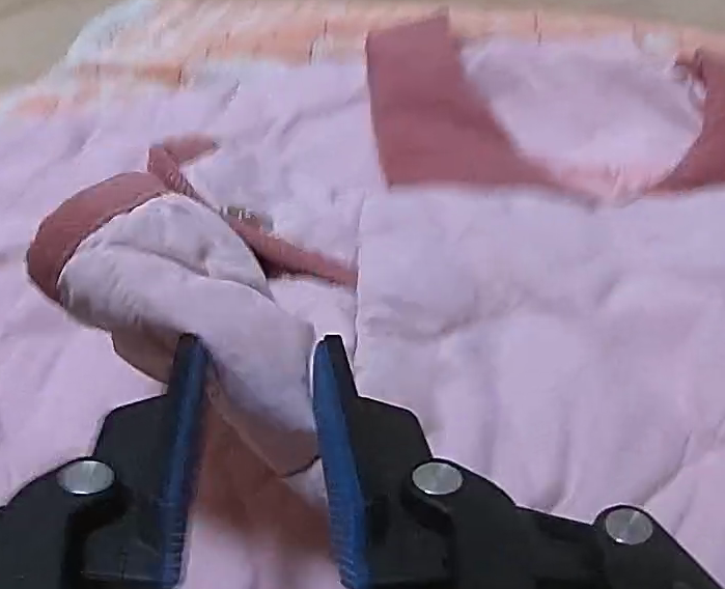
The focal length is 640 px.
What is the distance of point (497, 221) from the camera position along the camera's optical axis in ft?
0.803

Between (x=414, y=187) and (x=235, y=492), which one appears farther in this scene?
(x=414, y=187)

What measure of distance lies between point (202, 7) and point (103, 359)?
0.435 meters

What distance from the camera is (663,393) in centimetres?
18.9

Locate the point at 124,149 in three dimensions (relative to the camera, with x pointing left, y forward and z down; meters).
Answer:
(0.123, 0.309, -0.074)

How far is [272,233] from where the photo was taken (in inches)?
9.95

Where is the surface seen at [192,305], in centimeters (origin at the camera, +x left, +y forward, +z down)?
(3.5, 12.8, 0.3)

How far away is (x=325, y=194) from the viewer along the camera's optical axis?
0.277 m

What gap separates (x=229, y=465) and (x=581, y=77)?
27.5 centimetres

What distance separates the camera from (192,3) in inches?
21.32

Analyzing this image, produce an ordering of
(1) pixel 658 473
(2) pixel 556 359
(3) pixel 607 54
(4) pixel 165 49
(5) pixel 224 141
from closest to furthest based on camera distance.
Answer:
(1) pixel 658 473
(2) pixel 556 359
(5) pixel 224 141
(3) pixel 607 54
(4) pixel 165 49

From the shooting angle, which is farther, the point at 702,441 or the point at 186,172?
the point at 186,172

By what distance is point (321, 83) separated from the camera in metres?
0.335

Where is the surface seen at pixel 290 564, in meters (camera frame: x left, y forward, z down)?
(0.017, 0.166, 0.076)

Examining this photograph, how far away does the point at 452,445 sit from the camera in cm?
18.4

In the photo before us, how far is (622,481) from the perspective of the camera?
17.1 cm

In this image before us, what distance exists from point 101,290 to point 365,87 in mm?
231

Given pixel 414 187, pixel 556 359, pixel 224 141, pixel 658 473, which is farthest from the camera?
pixel 224 141

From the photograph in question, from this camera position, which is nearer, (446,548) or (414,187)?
(446,548)

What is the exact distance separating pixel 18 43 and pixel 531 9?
0.504m

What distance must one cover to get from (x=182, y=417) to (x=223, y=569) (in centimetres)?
9.3

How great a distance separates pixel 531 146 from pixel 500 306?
118 millimetres

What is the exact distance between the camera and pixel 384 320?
21.6 cm
